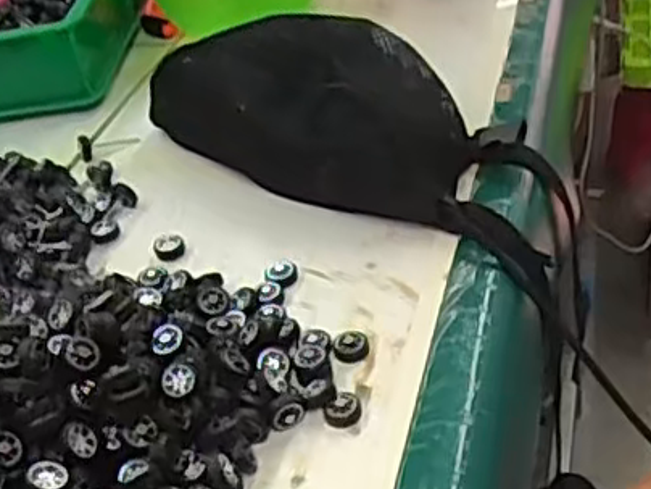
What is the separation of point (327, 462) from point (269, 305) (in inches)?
4.64

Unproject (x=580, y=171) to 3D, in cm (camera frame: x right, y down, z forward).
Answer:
(36.5, -10.4, 133.5)

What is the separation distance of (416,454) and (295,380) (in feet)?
0.260

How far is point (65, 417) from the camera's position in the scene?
0.448m

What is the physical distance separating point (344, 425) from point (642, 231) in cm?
154.4

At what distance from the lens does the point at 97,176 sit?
708 mm

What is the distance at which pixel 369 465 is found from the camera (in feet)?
1.516

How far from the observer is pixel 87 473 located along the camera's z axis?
0.442m

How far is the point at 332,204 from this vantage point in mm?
635

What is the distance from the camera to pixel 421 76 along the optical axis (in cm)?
65.7

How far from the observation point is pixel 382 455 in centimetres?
46.7

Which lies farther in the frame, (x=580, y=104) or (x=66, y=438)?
(x=580, y=104)

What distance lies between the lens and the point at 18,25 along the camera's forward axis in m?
0.798

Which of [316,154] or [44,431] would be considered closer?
[44,431]

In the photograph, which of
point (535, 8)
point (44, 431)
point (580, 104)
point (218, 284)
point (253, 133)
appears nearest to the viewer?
point (44, 431)

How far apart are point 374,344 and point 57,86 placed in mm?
406

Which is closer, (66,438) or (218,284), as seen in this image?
(66,438)

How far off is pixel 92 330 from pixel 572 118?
931mm

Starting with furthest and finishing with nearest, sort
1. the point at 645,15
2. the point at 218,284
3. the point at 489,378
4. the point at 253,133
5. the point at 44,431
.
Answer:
the point at 645,15 > the point at 253,133 > the point at 218,284 > the point at 489,378 > the point at 44,431

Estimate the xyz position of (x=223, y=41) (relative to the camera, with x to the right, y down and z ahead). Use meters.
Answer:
(-0.071, -0.141, 0.660)

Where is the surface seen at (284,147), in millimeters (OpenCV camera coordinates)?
(-27, -64, 633)

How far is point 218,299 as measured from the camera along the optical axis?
1.812 feet

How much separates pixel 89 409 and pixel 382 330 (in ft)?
0.555
